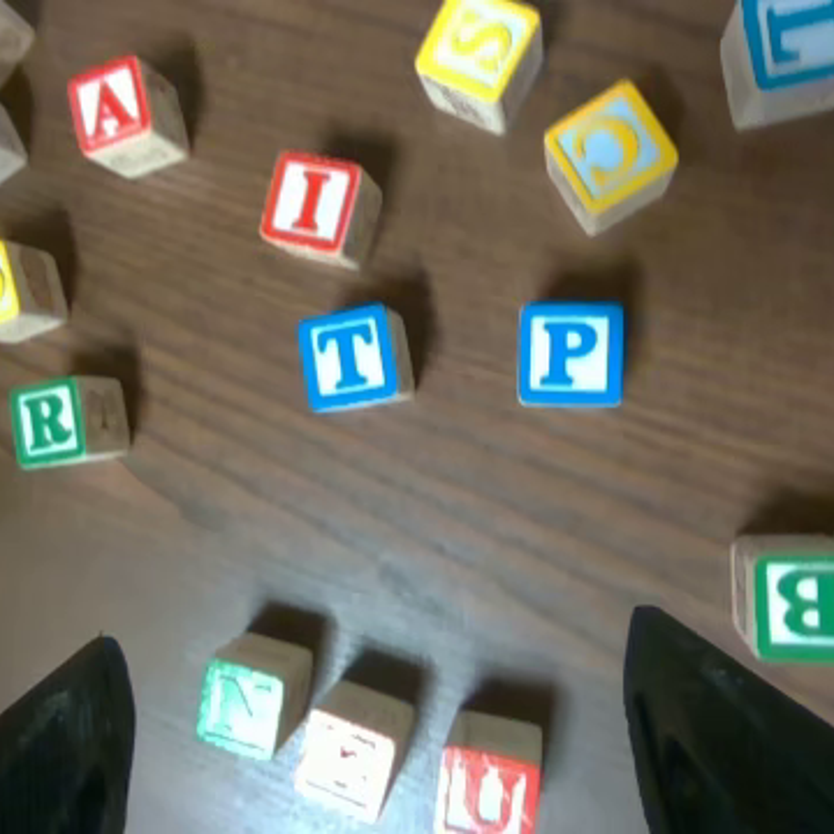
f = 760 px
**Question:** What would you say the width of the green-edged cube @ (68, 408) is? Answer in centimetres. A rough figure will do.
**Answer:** 4

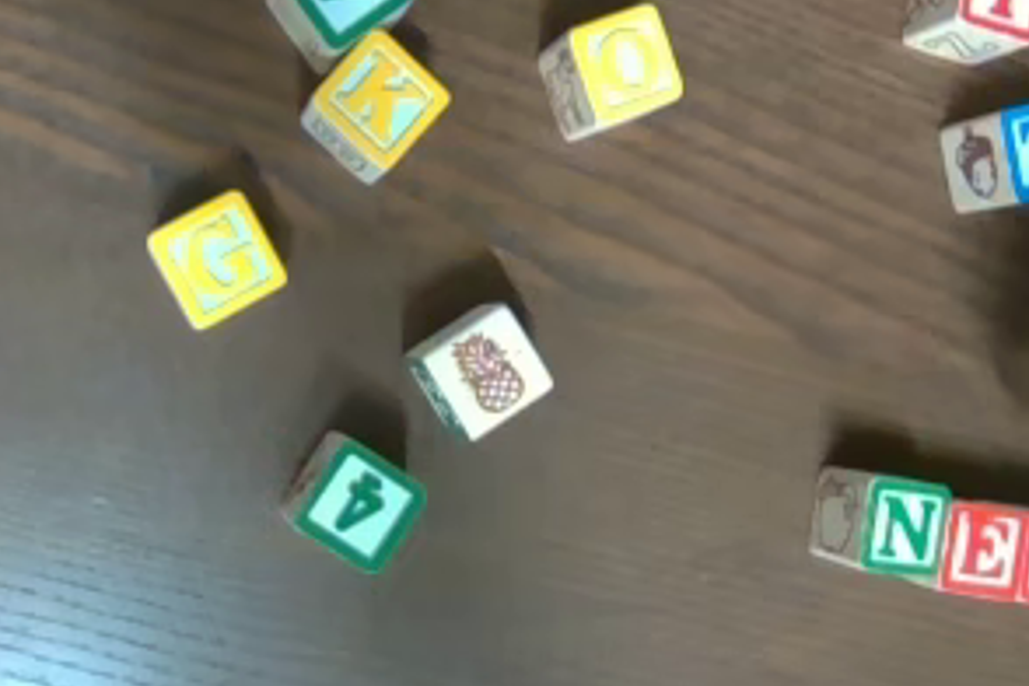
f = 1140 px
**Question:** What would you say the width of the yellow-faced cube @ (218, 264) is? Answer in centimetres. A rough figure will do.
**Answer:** 3

